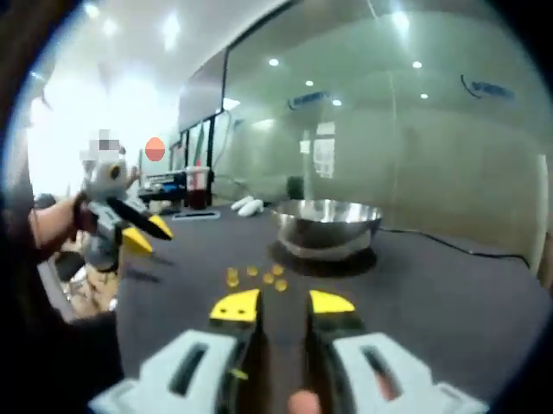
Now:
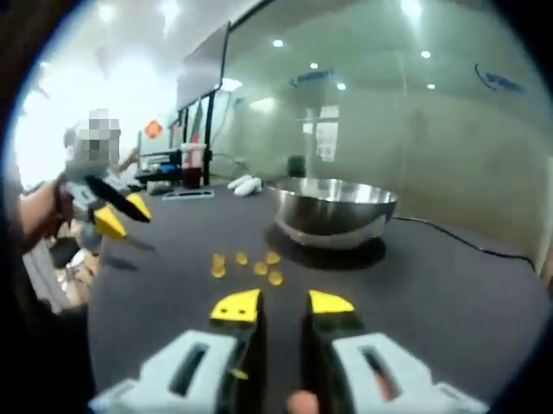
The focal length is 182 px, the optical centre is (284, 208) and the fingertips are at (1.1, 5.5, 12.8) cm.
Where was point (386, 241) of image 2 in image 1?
[377, 251]
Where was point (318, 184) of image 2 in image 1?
[314, 205]
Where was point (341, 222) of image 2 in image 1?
[334, 237]
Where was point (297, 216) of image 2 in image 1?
[297, 234]
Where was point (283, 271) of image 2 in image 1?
[288, 279]
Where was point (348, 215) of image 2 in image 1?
[340, 231]
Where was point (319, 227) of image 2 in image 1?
[315, 242]
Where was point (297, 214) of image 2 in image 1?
[297, 233]
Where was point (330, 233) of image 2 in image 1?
[325, 247]
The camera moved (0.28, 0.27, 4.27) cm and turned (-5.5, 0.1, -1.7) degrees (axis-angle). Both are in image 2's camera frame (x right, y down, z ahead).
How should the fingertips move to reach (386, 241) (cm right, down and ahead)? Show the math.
Match in image 1: (377, 251)
Lens distortion: too large to triangulate
Depth by eye ≈ 29.8 cm
Right of the camera ≈ 19.1 cm
Down from the camera ≈ 6.1 cm
Offset = (right, down, depth) − fingertips = (19.1, 6.1, 29.8) − (1.1, 5.5, 12.8) = (18.0, 0.6, 17.0) cm
Is that point where the fingertips would close? no
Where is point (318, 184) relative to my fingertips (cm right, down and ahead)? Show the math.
Match in image 1: (314, 205)
Lens distortion: small
Corrected for the turn = (314, 205) rotated by (5.5, -0.1, 1.7) degrees = (314, 188)
Shift in x = 314 − 318 = -4 px, too small to triangulate
Depth by eye ≈ 35.1 cm
Right of the camera ≈ 6.7 cm
Down from the camera ≈ -4.8 cm
Offset = (right, down, depth) − fingertips = (6.7, -4.8, 35.1) − (1.1, 5.5, 12.8) = (5.6, -10.3, 22.3) cm
Is that point where the fingertips would close? no
